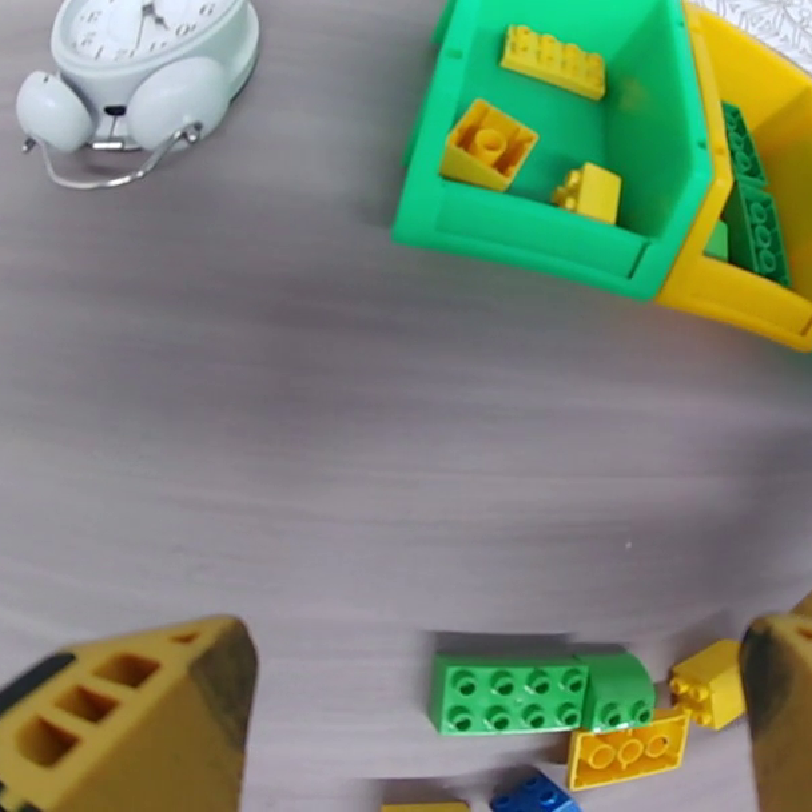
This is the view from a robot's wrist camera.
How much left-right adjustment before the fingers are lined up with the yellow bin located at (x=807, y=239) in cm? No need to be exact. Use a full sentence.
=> The side-to-side move that centers the gripper on the yellow bin located at (x=807, y=239) is 19 cm right.
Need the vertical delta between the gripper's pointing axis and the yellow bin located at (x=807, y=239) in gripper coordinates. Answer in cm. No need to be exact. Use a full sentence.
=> To bring the jaws onto the yellow bin located at (x=807, y=239) vertically in the wrist view, the gripper should travel 3 cm up.
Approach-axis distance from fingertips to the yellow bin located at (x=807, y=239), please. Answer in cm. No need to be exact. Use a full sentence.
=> The axial distance from the jaws to the yellow bin located at (x=807, y=239) is 24 cm.
